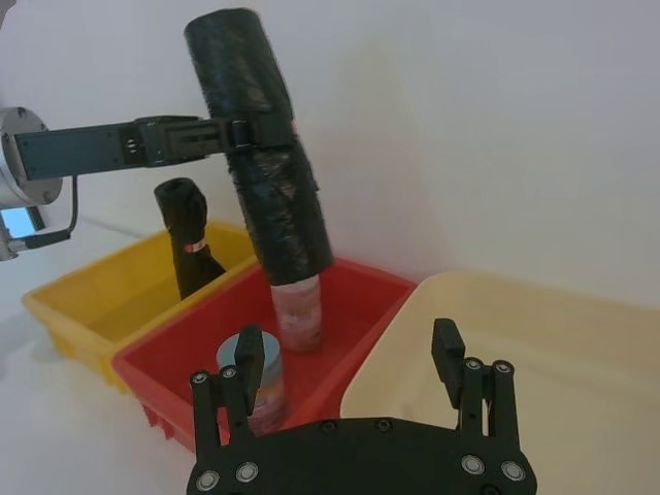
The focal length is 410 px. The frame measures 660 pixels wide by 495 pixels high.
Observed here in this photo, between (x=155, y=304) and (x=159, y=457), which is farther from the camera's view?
(x=155, y=304)

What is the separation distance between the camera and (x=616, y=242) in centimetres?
33.9

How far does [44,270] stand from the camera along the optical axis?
0.623m

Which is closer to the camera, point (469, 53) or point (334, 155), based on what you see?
point (469, 53)

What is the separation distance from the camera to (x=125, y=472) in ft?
1.074

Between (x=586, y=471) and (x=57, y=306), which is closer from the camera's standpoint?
(x=586, y=471)

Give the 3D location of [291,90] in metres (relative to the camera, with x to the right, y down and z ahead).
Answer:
(-0.039, -0.171, 0.438)

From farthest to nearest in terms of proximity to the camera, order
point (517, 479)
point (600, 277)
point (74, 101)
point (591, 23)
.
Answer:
point (74, 101) > point (600, 277) > point (591, 23) > point (517, 479)

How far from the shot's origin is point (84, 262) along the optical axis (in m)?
0.641

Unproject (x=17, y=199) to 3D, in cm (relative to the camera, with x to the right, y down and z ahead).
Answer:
(-17.8, -2.8, 23.1)

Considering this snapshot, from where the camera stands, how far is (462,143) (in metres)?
0.370

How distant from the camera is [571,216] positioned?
34.9 centimetres

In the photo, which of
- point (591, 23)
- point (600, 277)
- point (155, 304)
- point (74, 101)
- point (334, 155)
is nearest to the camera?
point (591, 23)

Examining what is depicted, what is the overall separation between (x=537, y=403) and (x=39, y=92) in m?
0.896

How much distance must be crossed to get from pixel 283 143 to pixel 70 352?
0.356m

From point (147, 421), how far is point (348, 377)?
7.75 inches

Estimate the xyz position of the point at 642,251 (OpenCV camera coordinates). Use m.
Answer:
(0.260, 0.003, 0.331)

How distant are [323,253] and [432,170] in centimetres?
16.7

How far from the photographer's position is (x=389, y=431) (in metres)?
0.112

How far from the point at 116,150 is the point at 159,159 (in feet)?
0.100

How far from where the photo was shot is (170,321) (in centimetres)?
38.6

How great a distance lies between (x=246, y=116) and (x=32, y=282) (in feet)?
1.775

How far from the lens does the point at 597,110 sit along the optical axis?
12.13 inches
